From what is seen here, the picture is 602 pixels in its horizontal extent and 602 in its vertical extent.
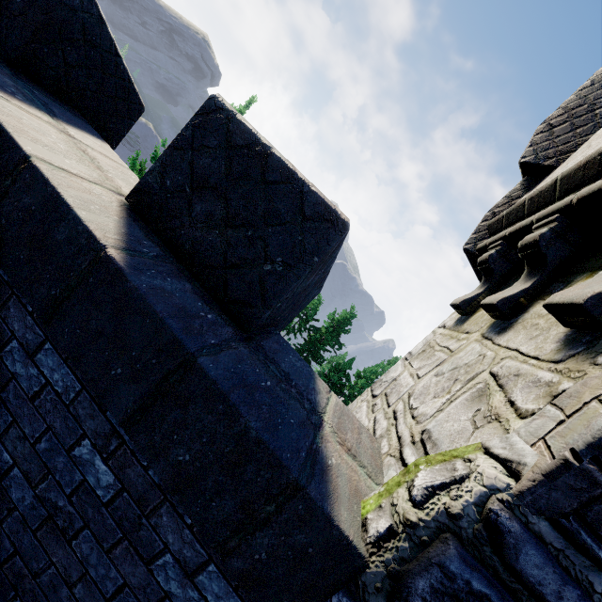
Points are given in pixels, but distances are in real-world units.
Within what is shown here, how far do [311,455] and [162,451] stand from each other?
0.70 metres

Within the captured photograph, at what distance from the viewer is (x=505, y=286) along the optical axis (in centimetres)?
323

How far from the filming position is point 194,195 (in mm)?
2061

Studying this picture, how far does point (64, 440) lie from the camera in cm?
150

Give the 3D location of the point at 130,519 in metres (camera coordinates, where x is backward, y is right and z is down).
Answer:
(-1.42, -0.80, 1.03)

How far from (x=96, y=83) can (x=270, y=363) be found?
3.34 m

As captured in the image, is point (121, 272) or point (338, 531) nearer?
point (338, 531)

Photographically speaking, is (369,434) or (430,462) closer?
(430,462)

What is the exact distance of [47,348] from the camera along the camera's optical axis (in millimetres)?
1531

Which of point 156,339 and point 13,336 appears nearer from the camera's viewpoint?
point 156,339

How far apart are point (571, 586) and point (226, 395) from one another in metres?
1.39

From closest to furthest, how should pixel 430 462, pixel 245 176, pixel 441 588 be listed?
pixel 441 588 < pixel 430 462 < pixel 245 176

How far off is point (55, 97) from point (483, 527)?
438cm

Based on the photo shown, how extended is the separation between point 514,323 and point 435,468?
159cm

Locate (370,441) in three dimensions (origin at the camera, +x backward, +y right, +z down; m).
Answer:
(-2.26, 0.52, 1.05)

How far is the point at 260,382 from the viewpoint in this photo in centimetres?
162

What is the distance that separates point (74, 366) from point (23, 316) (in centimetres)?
41

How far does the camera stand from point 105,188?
6.77 ft

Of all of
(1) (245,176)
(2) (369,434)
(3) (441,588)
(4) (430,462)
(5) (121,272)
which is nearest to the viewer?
(3) (441,588)

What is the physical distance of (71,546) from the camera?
1.49 meters

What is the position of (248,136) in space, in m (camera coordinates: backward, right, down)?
(-1.98, -0.34, -1.08)

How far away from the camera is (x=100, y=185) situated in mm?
2020

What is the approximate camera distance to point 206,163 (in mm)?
2045
